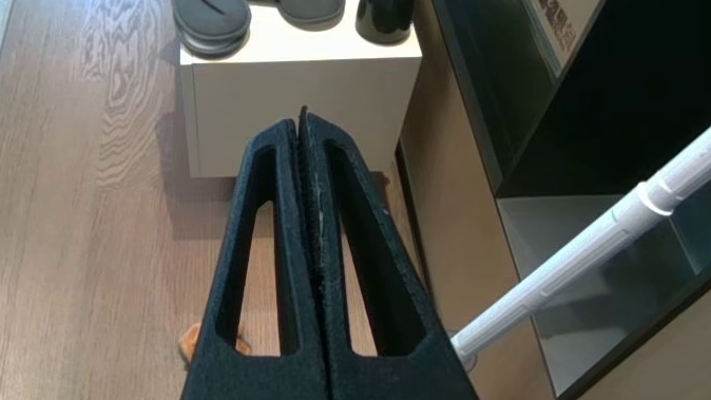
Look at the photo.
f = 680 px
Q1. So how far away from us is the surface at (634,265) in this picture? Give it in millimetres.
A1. 908 millimeters.

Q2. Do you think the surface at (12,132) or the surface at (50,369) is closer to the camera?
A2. The surface at (50,369).

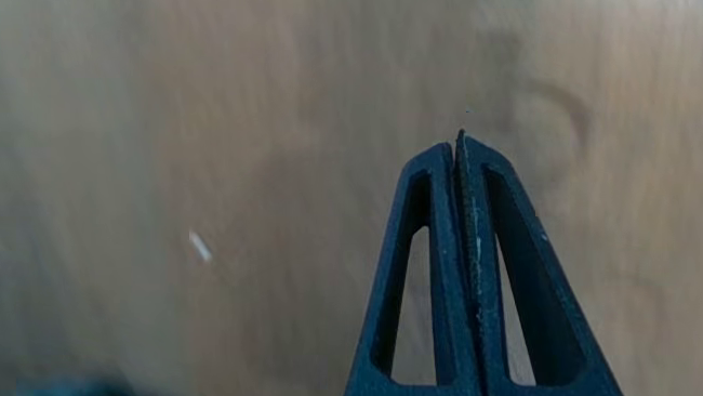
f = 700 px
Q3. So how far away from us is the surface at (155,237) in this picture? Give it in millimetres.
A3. 489 millimeters.

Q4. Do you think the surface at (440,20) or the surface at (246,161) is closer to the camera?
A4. The surface at (440,20).

